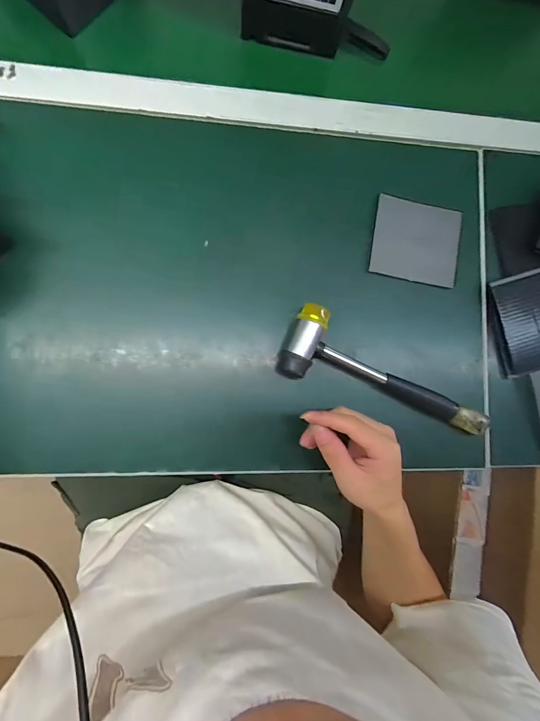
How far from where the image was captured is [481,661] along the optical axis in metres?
0.310

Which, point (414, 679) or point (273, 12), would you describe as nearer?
point (414, 679)

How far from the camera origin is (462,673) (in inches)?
11.98

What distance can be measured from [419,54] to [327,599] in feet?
2.711

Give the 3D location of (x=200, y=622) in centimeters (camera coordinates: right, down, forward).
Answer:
(-7.5, 28.1, 37.5)

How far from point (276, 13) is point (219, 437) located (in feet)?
1.606

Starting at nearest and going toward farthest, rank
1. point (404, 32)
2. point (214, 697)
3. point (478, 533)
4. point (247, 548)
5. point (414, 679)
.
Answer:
point (214, 697) → point (414, 679) → point (247, 548) → point (404, 32) → point (478, 533)

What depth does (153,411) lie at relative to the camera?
45.6 centimetres

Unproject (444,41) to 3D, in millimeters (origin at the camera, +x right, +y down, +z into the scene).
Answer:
(277, -504, 552)

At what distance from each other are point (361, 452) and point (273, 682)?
19.2cm

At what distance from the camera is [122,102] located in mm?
392

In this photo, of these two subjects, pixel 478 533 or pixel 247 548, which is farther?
pixel 478 533

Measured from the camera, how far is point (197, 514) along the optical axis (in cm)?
48.5

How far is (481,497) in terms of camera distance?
835 mm

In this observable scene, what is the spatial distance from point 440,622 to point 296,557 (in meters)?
0.193

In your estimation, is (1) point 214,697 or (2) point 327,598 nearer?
(1) point 214,697

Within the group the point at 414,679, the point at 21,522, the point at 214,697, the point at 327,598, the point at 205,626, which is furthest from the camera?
the point at 21,522

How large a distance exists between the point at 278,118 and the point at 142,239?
0.718ft

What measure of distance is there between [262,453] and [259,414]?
0.048 meters

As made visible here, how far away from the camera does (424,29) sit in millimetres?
548

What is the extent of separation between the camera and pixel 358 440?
1.053 ft

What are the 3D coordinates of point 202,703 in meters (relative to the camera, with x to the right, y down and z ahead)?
(-0.048, 0.245, 0.249)

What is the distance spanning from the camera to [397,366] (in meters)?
0.414
